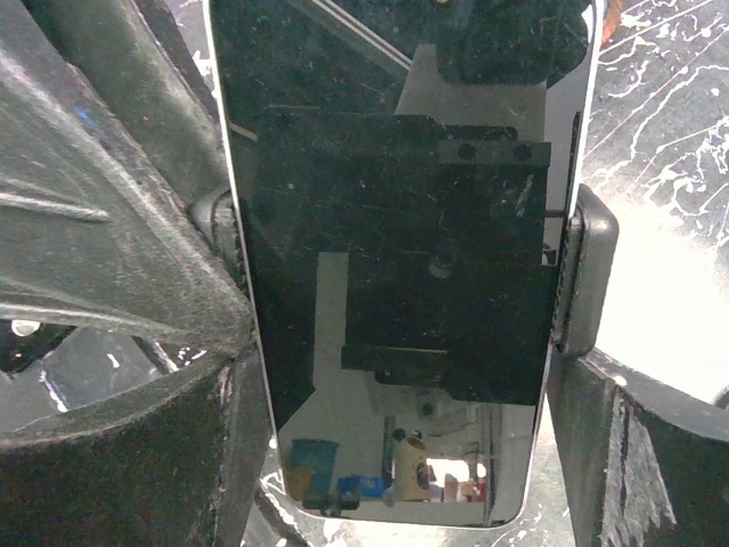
[request] Under 20 centimetres from my fingertips to the phone @ (403, 105)?
[reply] Yes
